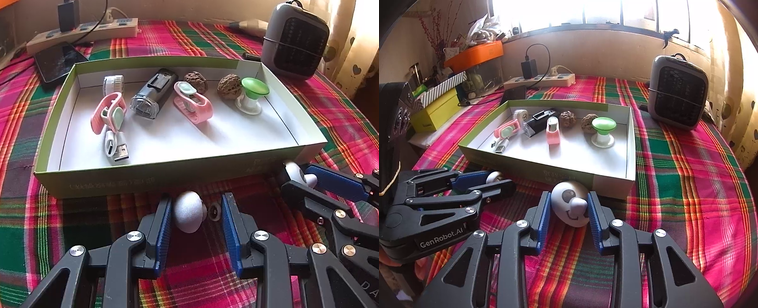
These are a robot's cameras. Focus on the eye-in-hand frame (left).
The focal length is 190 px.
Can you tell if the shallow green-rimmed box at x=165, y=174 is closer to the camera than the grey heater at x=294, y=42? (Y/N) Y
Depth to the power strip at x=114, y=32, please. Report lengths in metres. around 0.305 m
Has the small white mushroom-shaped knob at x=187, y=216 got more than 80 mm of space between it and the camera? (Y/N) Y
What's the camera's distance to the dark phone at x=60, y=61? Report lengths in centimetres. around 22.8 cm
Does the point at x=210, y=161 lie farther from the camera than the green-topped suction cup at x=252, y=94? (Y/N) N
